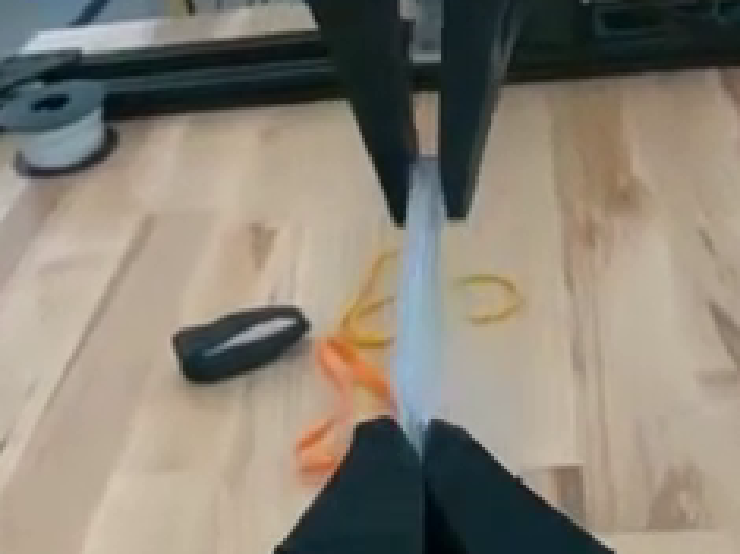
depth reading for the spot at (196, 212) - 55.1 cm.
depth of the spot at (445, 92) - 22.3 cm.
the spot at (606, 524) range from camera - 34.1 cm.
